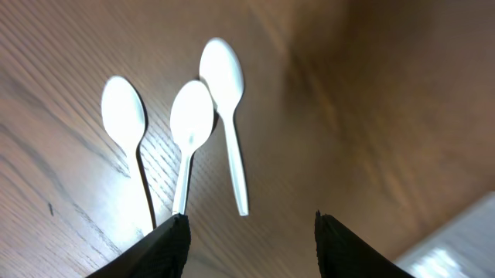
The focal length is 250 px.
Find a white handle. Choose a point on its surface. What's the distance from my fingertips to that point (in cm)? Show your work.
Where the fingertips would meet: at (247, 228), depth ≈ 9.5 cm
White handle: at (233, 144), depth ≈ 23.7 cm
Ahead = object depth − fingertip depth = 23.7 − 9.5 = 14.2 cm
Right of the fingertips ≈ -1.4 cm
Down from the fingertips ≈ -2.9 cm
Distance = √(ahead² + right² + down²) = √(14.2² + (-1.4)² + (-2.9)²) = 14.6 cm
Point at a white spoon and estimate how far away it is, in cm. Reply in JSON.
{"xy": [122, 110], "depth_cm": 22.3}
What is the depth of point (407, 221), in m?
0.269
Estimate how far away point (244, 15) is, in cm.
21.4
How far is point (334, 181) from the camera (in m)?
0.254
